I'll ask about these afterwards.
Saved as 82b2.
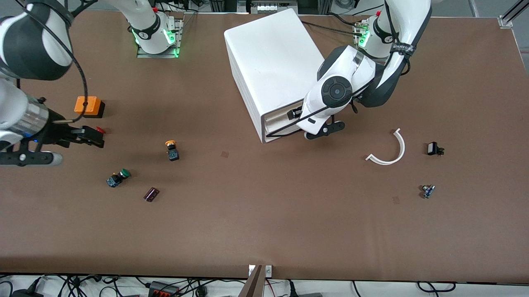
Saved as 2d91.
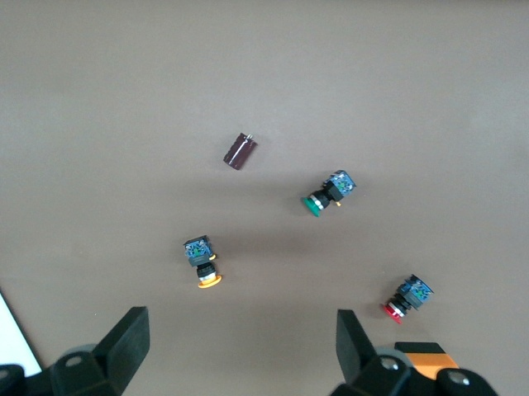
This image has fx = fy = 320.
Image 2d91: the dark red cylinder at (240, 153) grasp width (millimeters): 33
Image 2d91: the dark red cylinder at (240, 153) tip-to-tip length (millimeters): 53
